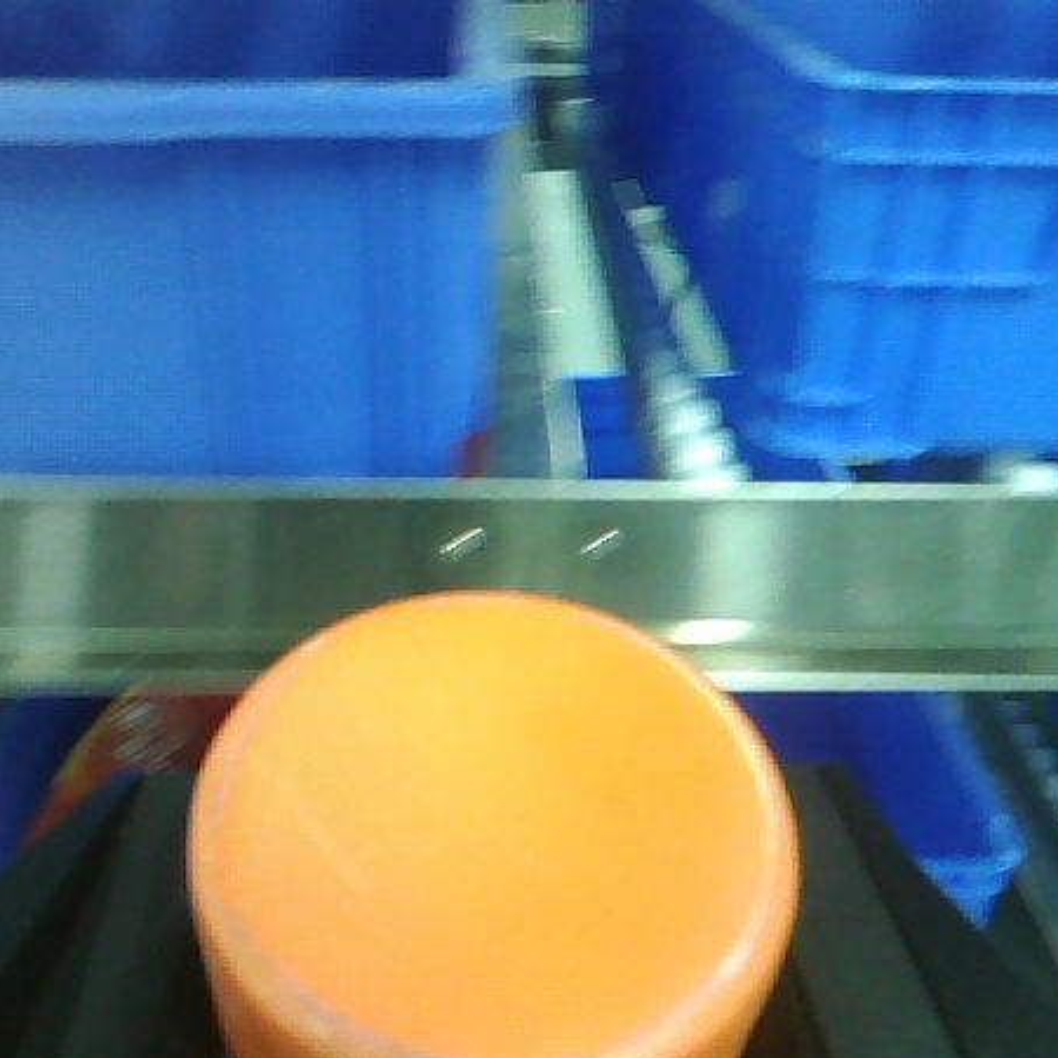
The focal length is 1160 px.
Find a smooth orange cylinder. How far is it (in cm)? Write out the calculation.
Pixel: (492, 849)
Edges: (189, 859), (798, 859)
Span in the image = 798 - 189 = 609 px
Physical span: about 4.7 cm
Depth = focal length * physical span / span in the image = 1160 * 4.7 / 609 = 9.0 cm
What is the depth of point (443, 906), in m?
0.09
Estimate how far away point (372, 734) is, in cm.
9.7
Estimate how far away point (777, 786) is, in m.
0.10
